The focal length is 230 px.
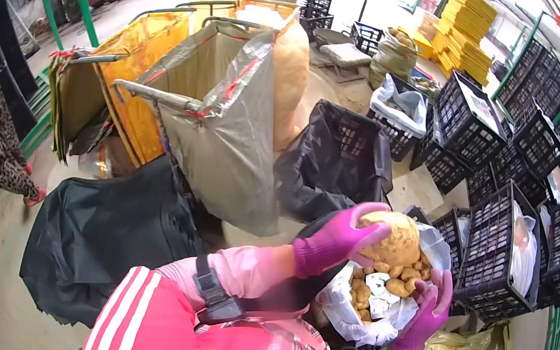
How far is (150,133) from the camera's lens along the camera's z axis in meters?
0.637

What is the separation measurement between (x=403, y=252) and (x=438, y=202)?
1.119 metres

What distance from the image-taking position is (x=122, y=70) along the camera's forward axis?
434 mm

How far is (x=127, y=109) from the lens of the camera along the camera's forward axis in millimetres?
537

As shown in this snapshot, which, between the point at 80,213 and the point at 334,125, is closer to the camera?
the point at 80,213

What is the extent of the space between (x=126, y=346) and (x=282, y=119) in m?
0.795

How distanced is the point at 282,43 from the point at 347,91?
1.188 m

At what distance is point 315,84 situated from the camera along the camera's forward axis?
5.041 ft

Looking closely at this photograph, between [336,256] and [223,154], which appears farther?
[223,154]

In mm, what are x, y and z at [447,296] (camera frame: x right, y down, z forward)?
(291, 208, 281)

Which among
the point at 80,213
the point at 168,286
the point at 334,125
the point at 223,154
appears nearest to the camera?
the point at 168,286

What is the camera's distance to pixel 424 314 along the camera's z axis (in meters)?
0.271

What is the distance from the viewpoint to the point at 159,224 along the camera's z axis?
0.550 m

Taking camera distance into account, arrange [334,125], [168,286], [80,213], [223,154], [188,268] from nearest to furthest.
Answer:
[168,286]
[188,268]
[223,154]
[80,213]
[334,125]

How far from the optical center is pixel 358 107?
1.502 m

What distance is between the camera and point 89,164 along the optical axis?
75.5 cm

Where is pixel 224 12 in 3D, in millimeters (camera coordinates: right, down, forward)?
(-268, -809, 927)

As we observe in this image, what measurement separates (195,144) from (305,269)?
295mm

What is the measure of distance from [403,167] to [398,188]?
170mm

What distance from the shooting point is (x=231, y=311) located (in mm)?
280

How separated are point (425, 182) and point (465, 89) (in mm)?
611

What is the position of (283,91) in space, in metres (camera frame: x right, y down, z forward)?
(0.012, -0.264, 0.700)
